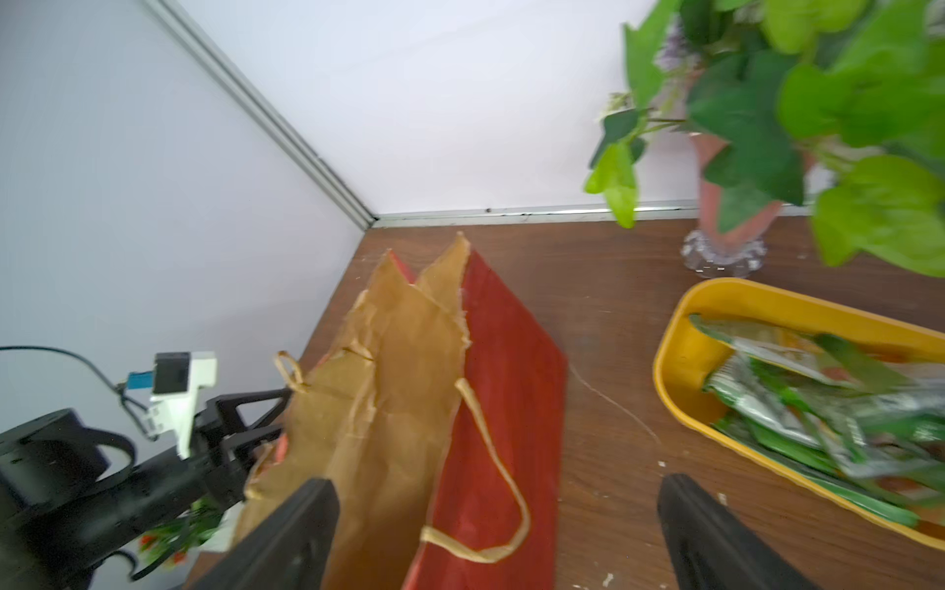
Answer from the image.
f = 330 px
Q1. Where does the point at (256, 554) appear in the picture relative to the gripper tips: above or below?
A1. Below.

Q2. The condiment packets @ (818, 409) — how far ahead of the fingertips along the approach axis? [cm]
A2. 15.2 centimetres.

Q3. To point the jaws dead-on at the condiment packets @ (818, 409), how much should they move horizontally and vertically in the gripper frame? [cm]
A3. Right: 28.4 centimetres / down: 11.9 centimetres.

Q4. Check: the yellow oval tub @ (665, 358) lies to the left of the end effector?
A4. No.

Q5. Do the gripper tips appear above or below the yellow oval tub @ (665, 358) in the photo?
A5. Below.

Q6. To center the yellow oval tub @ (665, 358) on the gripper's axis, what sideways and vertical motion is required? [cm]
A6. Right: 19.6 centimetres / down: 13.1 centimetres.

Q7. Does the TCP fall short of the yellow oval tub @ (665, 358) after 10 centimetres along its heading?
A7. Yes.

